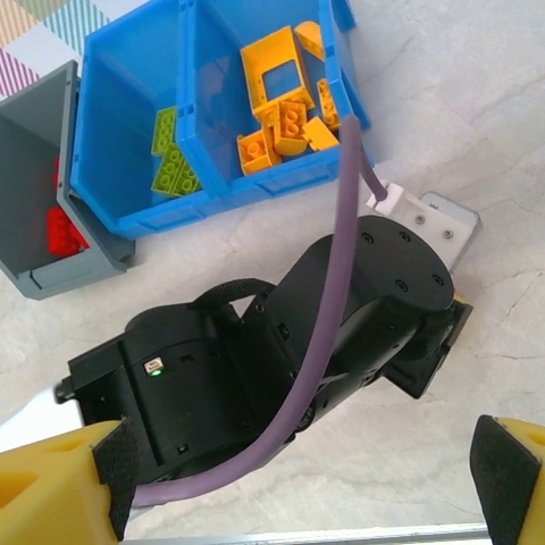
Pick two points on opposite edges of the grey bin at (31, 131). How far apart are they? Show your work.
True size ≈ 26.0 cm
Opposite edges: (8, 98), (70, 289)
Size in pixels = sqrt((70 - 8)^2 + (289 - 98)^2) = 201 px
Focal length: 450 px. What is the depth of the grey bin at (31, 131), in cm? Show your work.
Depth = focal length * true size / size in pixels = 450 * 26.0 / 201 = 58.2 cm
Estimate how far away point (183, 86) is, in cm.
42.9
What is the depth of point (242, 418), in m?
0.19
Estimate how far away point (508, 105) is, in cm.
40.6
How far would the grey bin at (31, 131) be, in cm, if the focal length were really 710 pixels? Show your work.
Depth = focal length * true size / size in pixels = 710 * 26.0 / 201 = 91.8 cm
